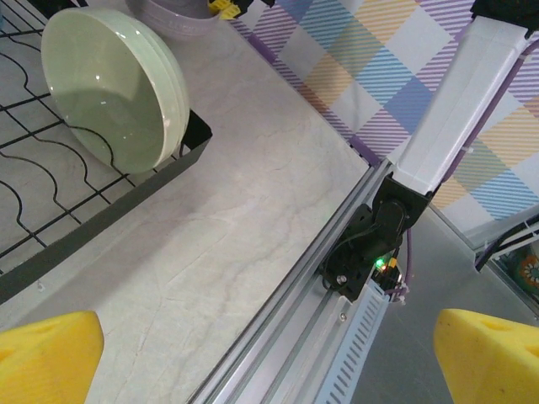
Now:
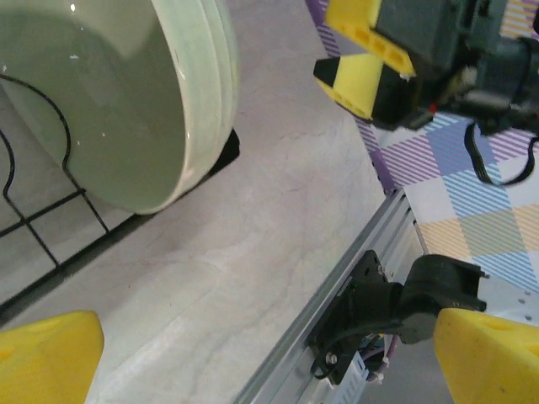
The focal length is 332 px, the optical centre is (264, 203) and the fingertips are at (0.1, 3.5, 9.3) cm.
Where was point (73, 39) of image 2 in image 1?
[102, 96]
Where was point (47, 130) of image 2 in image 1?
[99, 147]
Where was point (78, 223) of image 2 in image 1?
[123, 189]
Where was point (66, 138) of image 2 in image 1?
[109, 150]
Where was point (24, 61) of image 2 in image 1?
[81, 116]
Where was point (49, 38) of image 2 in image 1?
[90, 100]
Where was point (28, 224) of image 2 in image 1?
[100, 194]
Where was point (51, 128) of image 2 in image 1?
[100, 145]
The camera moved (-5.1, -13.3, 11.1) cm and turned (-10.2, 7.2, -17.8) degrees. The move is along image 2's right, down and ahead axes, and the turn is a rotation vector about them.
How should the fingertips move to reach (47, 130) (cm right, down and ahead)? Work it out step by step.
Same point in image 1: (99, 147)
Lens distortion: small
Without the rotation = (99, 147) rotated by (10.2, -7.2, 17.8) degrees = (70, 15)
Shift in y = 15 - 130 = -115 px
Pixels from centre = 15 - 203 = -188 px
Depth = (focal length × move down - pixels from centre × move ahead) / shift = (332 × (-13.3) - (-188) × 11.1) / (-115) = (-4415.6 - (-2086.8)) / (-115) = -2328.8 / (-115) = 20.3 cm
Right of the camera ≈ -13.5 cm
Down from the camera ≈ -4.5 cm
Offset = (right, down, depth) - fingertips = (-13.5, -4.5, 20.3) - (0.1, 3.5, 9.3) = (-13.6, -8.0, 11.0) cm
Would the fingertips close on that exact spot? no
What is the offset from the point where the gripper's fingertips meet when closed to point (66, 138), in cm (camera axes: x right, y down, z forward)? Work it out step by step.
Same point in image 1: (109, 150)
Lens distortion: small
Without the rotation = (109, 150) rotated by (10.2, -7.2, 17.8) degrees = (81, 23)
Shift in y = 23 - 138 = -115 px
Pixels from centre = 23 - 203 = -180 px
Depth = (focal length × move down - pixels from centre × move ahead) / shift = (332 × (-13.3) - (-180) × 11.1) / (-115) = (-4415.6 - (-1998)) / (-115) = -2417.6 / (-115) = 21.0 cm
Right of the camera ≈ -12.7 cm
Down from the camera ≈ -4.1 cm
Offset = (right, down, depth) - fingertips = (-12.7, -4.1, 21.0) - (0.1, 3.5, 9.3) = (-12.8, -7.6, 11.7) cm
Would the fingertips close on that exact spot? no
